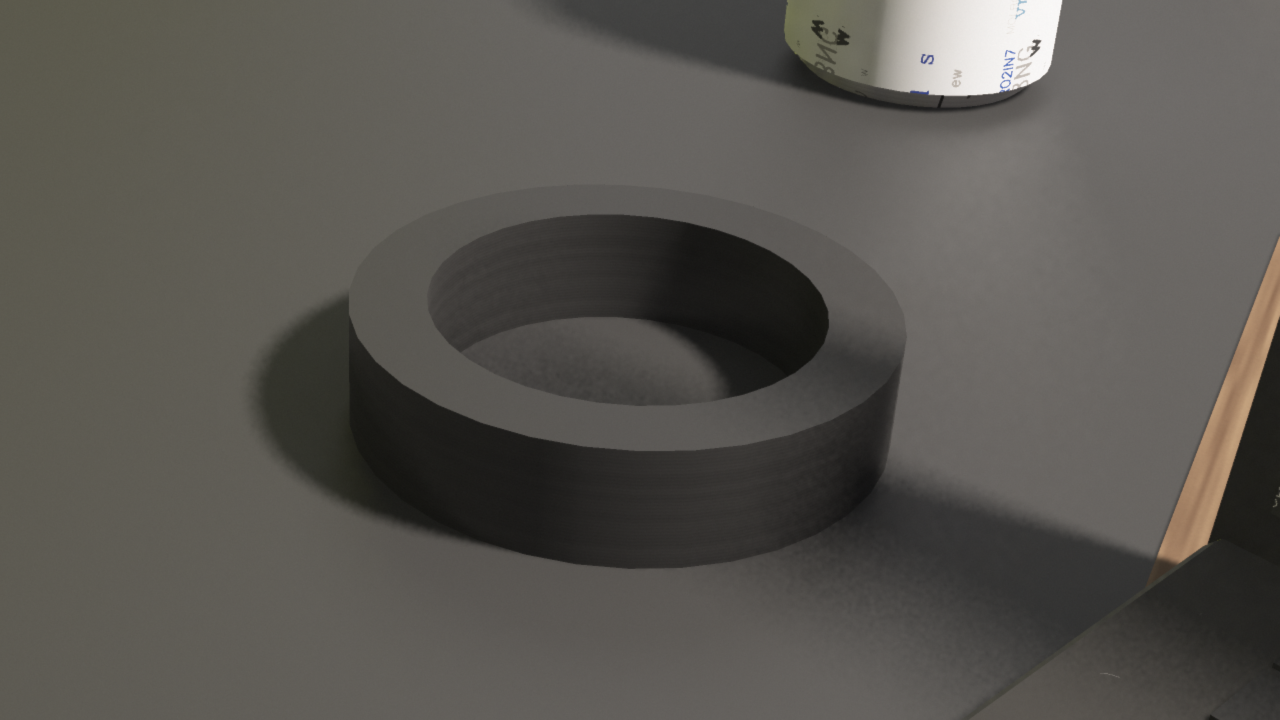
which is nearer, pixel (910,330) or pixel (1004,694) Pixel (1004,694).
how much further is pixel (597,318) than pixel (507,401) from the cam Approximately 0.078 metres.
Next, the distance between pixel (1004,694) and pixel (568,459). Approximately 0.082 metres.
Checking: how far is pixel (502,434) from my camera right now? Approximately 0.334 metres.
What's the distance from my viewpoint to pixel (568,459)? Approximately 0.333 metres.
